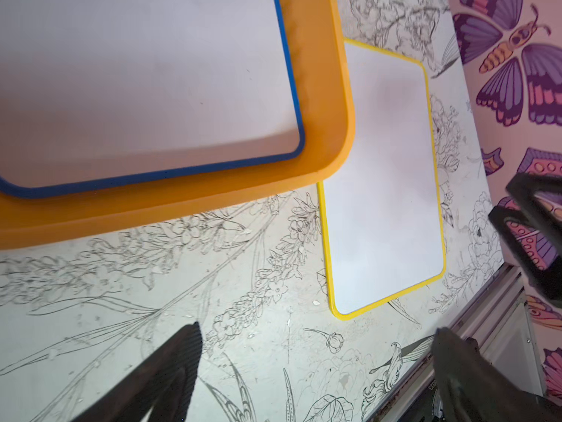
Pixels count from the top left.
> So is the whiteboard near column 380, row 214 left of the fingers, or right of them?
Right
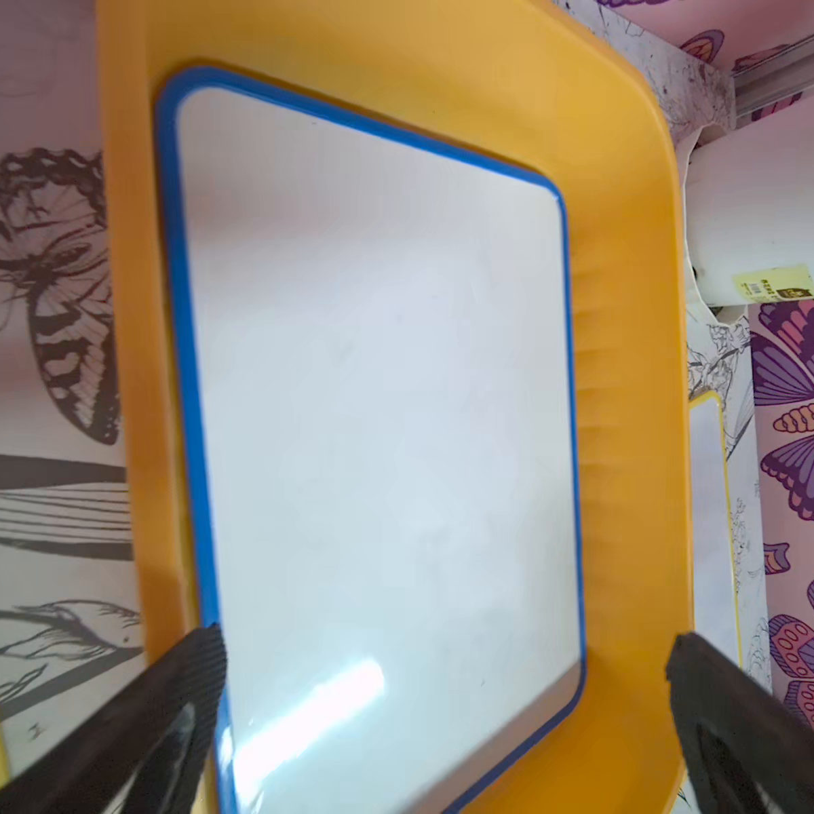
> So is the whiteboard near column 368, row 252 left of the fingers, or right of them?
Left
